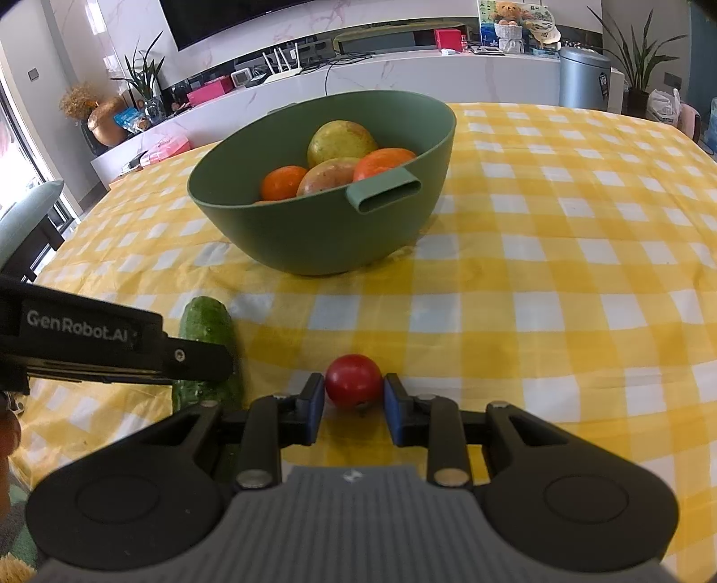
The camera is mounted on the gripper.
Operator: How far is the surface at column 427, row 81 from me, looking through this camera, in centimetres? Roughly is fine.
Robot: The depth of the surface at column 427, row 81 is 131 cm.
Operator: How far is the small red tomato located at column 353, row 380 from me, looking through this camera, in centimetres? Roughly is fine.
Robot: The depth of the small red tomato located at column 353, row 380 is 14 cm.
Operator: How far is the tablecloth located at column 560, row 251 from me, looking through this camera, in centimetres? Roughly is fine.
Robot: The depth of the tablecloth located at column 560, row 251 is 20 cm.
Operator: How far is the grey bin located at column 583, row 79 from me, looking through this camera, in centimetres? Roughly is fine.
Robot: The depth of the grey bin located at column 583, row 79 is 92 cm.
